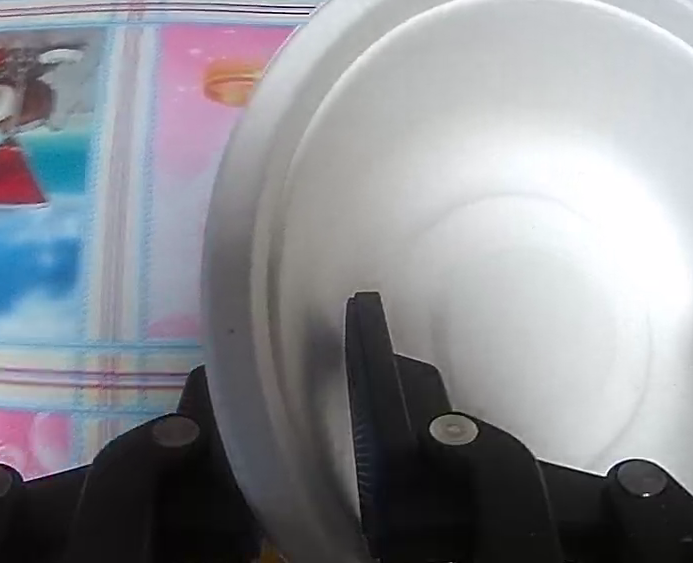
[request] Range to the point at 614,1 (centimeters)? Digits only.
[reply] 12.1
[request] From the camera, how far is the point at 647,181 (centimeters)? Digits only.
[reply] 14.6
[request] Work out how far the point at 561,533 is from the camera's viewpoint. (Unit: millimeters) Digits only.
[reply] 75
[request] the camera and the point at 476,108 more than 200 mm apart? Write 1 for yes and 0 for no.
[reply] 0
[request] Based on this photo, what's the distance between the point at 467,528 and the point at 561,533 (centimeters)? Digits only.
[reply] 1.4
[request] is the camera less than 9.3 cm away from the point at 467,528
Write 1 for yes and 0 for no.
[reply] 1
